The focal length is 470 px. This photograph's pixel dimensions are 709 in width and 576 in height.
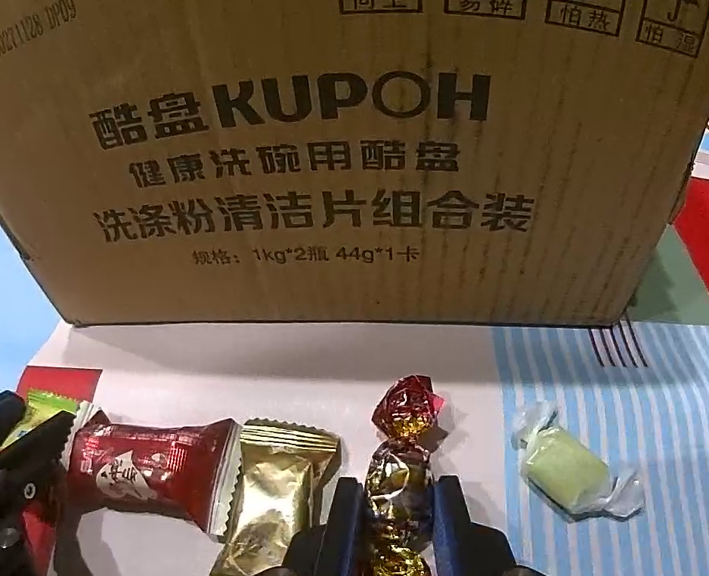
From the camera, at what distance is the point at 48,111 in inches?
4.08

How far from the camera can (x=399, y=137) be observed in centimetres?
10.8

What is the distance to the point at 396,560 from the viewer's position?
0.313 feet

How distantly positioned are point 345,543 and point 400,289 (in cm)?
8.6

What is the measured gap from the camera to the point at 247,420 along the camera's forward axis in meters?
0.136

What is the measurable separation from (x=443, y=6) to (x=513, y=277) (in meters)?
0.086

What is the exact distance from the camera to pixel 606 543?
101 millimetres

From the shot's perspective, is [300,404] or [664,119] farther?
[300,404]

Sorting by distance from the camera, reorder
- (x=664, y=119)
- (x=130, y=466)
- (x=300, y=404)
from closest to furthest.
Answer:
(x=664, y=119), (x=130, y=466), (x=300, y=404)

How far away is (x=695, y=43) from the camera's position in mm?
74

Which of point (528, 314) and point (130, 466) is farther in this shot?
point (528, 314)

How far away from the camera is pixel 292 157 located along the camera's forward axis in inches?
4.55

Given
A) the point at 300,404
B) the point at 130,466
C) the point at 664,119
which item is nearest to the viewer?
the point at 664,119

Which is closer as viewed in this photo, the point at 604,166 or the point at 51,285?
the point at 604,166

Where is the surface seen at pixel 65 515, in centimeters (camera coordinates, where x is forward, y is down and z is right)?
(12.0, 7.0, -9.9)

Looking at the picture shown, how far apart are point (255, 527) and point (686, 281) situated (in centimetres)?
19.7

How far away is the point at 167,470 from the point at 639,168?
150 mm

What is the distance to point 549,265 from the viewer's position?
134 millimetres

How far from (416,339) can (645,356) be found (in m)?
0.085

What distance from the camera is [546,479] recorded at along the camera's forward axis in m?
0.112

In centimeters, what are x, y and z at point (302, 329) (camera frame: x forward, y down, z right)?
(16.5, 1.5, -1.8)

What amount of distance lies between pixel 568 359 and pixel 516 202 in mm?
62

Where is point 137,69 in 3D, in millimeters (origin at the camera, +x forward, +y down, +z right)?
(97, -55, -53)
